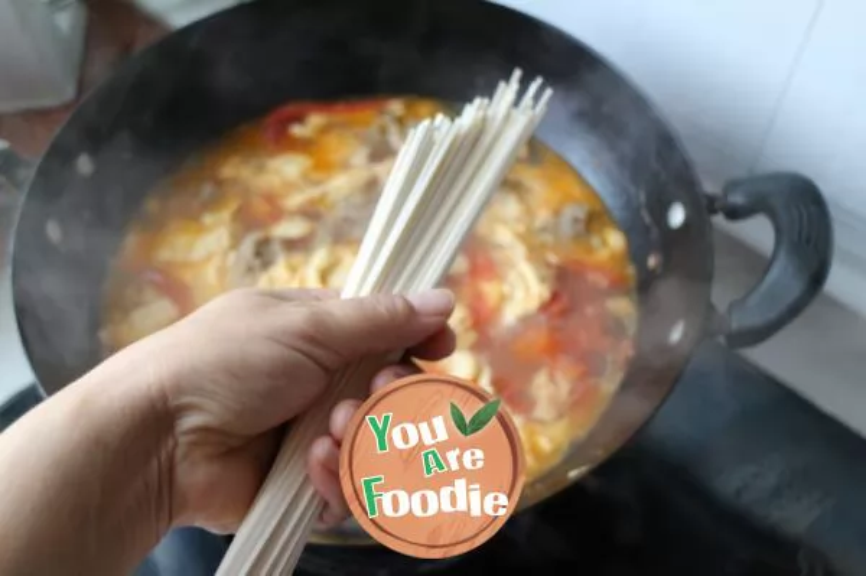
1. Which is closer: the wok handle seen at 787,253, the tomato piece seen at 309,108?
The wok handle.
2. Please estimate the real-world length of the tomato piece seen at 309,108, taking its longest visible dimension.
0.062 meters.
